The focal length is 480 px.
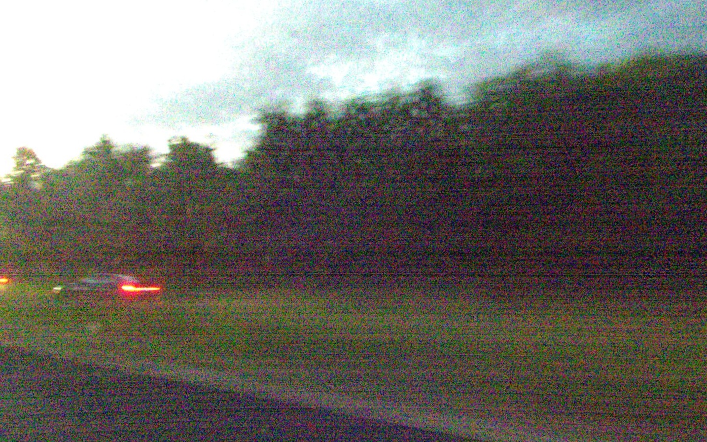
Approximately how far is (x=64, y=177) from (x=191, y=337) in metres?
31.4

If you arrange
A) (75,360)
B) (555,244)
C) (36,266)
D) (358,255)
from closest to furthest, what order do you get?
1. (75,360)
2. (555,244)
3. (358,255)
4. (36,266)

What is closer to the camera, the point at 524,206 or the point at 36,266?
the point at 524,206

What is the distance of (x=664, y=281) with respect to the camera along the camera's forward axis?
21.8 metres

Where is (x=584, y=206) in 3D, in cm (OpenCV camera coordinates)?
(1091, -64, 2340)

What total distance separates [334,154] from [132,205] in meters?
14.0

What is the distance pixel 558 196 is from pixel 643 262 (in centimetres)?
573

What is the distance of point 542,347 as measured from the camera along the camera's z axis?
6.06 metres

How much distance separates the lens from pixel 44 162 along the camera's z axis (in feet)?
136

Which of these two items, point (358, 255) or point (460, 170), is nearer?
point (358, 255)

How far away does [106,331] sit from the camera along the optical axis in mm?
9498

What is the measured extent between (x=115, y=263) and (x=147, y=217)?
3.60 metres

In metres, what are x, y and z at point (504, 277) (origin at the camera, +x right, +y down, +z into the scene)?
(7.43, 2.72, 24.00)

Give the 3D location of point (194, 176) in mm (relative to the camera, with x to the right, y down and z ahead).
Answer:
(-10710, -2873, 32317)

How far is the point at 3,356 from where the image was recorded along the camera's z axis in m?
7.13

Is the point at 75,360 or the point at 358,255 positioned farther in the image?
the point at 358,255

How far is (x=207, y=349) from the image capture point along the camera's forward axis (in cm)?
780

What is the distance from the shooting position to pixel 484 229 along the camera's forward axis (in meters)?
24.7

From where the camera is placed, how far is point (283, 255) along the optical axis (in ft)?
87.1

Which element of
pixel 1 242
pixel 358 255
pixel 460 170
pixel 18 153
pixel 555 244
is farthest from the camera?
pixel 18 153

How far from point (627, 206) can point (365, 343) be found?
19550 millimetres

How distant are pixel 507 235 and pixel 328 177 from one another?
10.3m

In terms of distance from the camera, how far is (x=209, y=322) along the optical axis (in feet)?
28.0
